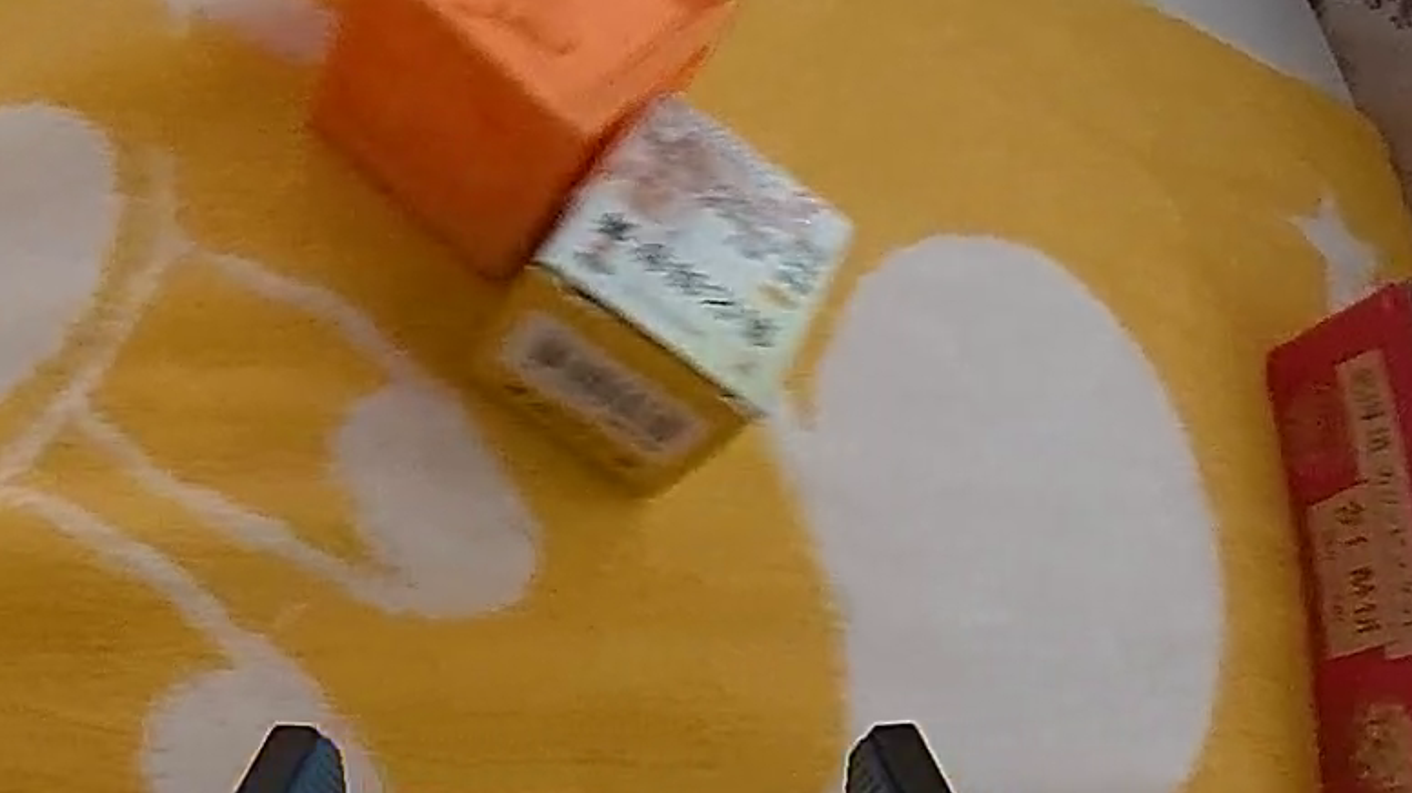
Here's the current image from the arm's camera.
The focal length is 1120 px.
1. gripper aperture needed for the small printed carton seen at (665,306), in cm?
4.5 centimeters or so.
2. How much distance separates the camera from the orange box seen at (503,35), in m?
It's roughly 0.180 meters from the lens.
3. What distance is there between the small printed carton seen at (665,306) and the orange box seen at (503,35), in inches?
2.2 inches or so.
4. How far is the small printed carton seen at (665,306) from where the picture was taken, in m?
Estimated at 0.178 meters.
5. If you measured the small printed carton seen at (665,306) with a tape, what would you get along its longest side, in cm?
6.3 centimeters end to end.
